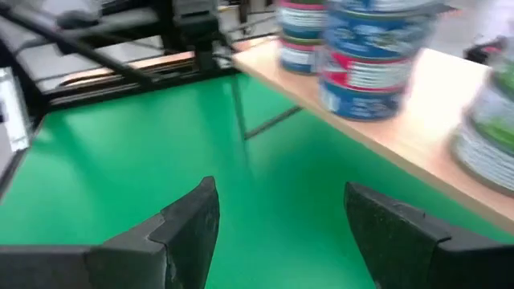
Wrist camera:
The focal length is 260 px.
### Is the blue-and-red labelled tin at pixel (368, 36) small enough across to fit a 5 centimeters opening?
Yes.

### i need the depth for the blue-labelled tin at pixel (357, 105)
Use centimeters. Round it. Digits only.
22

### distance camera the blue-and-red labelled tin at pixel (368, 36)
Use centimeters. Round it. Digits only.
18

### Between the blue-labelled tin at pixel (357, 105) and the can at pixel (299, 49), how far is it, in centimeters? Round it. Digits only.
10

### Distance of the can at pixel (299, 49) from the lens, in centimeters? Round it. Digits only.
28

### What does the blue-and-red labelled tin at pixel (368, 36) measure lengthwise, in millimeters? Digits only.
74

